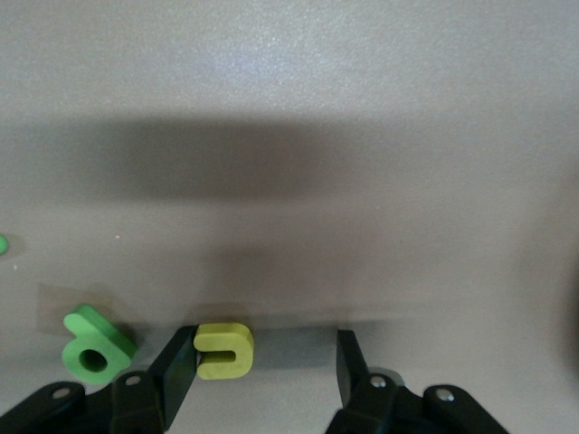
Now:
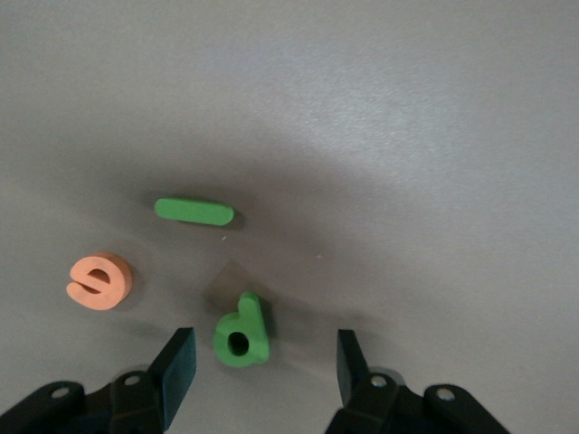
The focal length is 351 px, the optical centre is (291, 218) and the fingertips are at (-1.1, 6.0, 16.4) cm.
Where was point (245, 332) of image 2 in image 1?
[94, 348]
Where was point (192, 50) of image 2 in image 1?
out of view
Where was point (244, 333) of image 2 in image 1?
[95, 349]
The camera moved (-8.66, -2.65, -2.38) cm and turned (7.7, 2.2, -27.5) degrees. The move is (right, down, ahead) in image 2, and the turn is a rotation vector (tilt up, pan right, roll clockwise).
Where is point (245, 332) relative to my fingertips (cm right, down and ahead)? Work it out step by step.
Same point in image 1: (94, 348)
Lens distortion: small
Without the rotation = (94, 348) rotated by (-7.7, -2.2, 27.5) degrees = (15, 288)
Shift in x = 15 − 245 = -230 px
Pixels from centre = 15 − 291 = -276 px
Depth = (focal length × move right − pixels from centre × move ahead) ÷ shift = (351 × (-8.66) − (-276) × (-2.38)) ÷ (-230) = (-3039.66 − 656.88) ÷ (-230) = -3696.54 ÷ (-230) = 16.1 cm
Right of the camera = (x − centre x) × depth ÷ focal length = (245 − 291) × 16.1 ÷ 351 = -2.1 cm
Down from the camera = (y − centre y) × depth ÷ focal length = (332 − 218) × 16.1 ÷ 351 = 5.2 cm
Offset = (right, down, depth) − fingertips = (-2.1, 5.2, 16.1) − (-1.1, 6.0, 16.4) = (-1.0, -0.8, -0.3) cm
Would closing now pinch that exact spot? yes
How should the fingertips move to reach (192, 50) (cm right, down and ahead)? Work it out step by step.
Same point in image 1: out of view, so can't triangulate
Depth by eye ≈ 14.6 cm
Right of the camera = (x − centre x) × depth ÷ focal length = (192 − 291) × 14.6 ÷ 351 = -4.1 cm
Down from the camera = (y − centre y) × depth ÷ focal length = (50 − 218) × 14.6 ÷ 351 = -7.0 cm
Offset = (right, down, depth) − fingertips = (-4.1, -7.0, 14.6) − (-1.1, 6.0, 16.4) = (-3.0, -13.0, -1.8) cm
Would closing now pinch that exact spot? no
